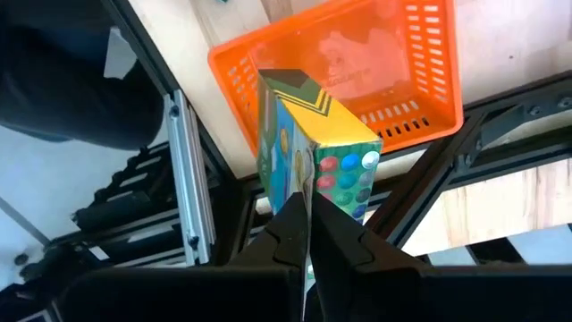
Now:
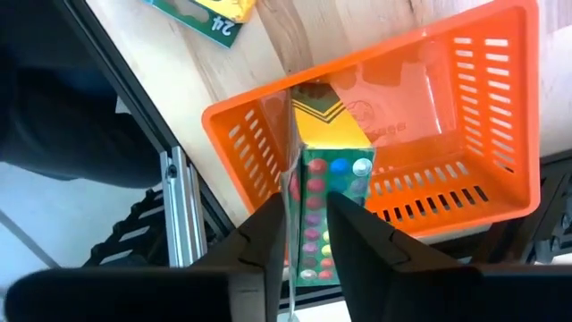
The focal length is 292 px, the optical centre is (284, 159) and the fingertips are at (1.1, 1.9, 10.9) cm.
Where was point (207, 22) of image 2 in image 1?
out of view
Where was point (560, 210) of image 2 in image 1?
[476, 136]
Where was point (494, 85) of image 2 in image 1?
[432, 42]
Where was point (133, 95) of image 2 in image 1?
[140, 41]
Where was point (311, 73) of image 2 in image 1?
[291, 25]
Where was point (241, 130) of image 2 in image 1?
[237, 71]
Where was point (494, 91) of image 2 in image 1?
[432, 47]
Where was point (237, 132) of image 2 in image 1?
[234, 72]
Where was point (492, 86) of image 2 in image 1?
[431, 43]
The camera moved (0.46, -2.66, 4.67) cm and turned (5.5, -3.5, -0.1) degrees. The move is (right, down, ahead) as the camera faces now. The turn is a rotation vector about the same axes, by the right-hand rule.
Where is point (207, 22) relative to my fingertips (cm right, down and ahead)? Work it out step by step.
Same point in image 1: out of view, so can't triangulate
Depth: about 17.8 cm
Right of the camera = (x - centre x) * depth / focal length = (207 - 284) * 17.8 / 292 = -4.7 cm
Down from the camera = (y - centre y) * depth / focal length = (22 - 159) * 17.8 / 292 = -8.4 cm
Offset = (right, down, depth) - fingertips = (-4.7, -8.4, 17.8) - (1.1, 1.9, 10.9) = (-5.8, -10.3, 6.9) cm
Between the fingers? no
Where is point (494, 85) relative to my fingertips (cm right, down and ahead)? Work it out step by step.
Same point in image 1: (432, 42)
Lens distortion: small
With the camera's turn undone = (432, 42) rotated by (-5.5, 3.5, 0.1) degrees = (450, 70)
Parallax in x = 450 - 494 = -44 px
Pixels from centre = 450 - 284 = 166 px
Depth = (focal length * move right - pixels from centre * move ahead) / parallax = (292 * 0.46 - 166 * 4.67) / (-44) = (134.32 - 775.22) / (-44) = -640.9 / (-44) = 14.6 cm
Right of the camera: about 10.7 cm
Down from the camera: about -3.7 cm
Offset = (right, down, depth) - fingertips = (10.7, -3.7, 14.6) - (1.1, 1.9, 10.9) = (9.6, -5.6, 3.7) cm
Between the fingers? no
